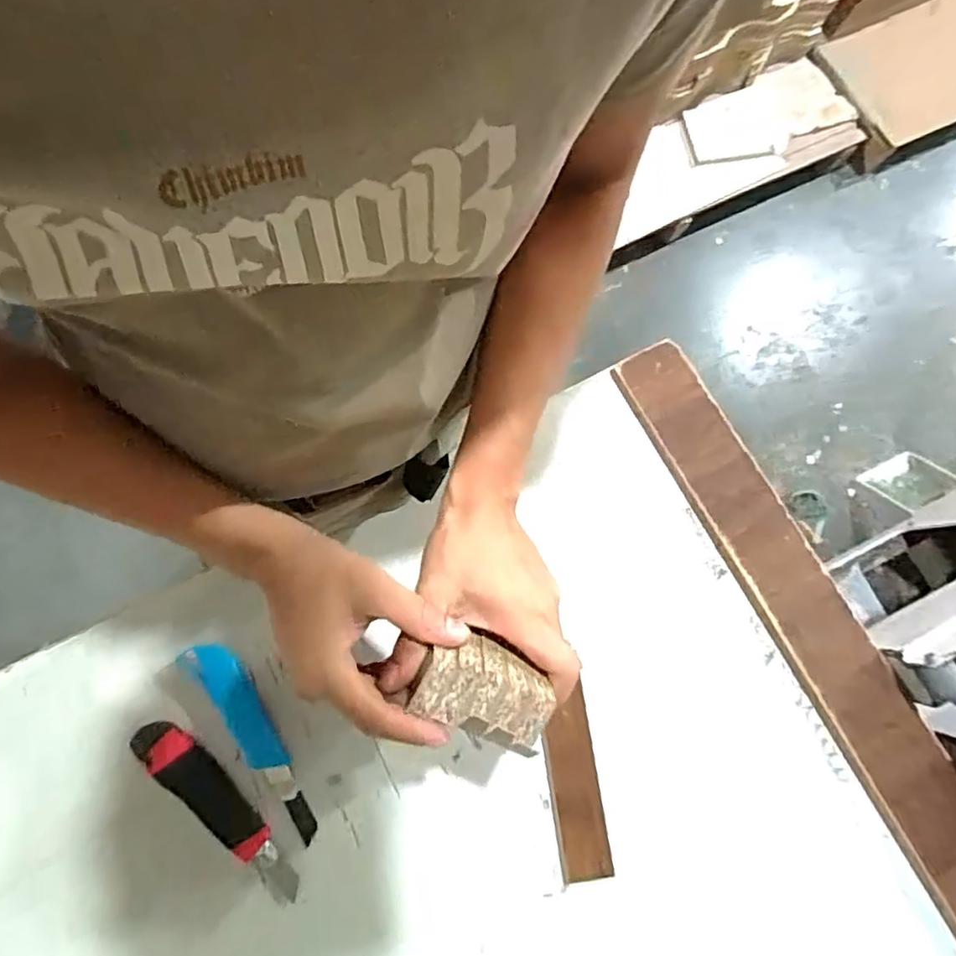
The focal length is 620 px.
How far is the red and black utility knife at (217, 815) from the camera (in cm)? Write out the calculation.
Opposite edges: (141, 727), (298, 882)
Physical size across the view ≈ 18.2 cm
Size in the image = √((298 − 141)² + (882 − 727)²) = 221 px
Distance from the camera = focal length × physical size ÷ size in the image = 620 × 18.2 ÷ 221 = 51.1 cm
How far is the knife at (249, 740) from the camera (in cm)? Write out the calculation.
Opposite edges: (191, 647), (316, 832)
Physical size across the view ≈ 18.8 cm
Size in the image = √((316 − 191)² + (832 − 647)²) = 223 px
Distance from the camera = focal length × physical size ÷ size in the image = 620 × 18.8 ÷ 223 = 52.3 cm
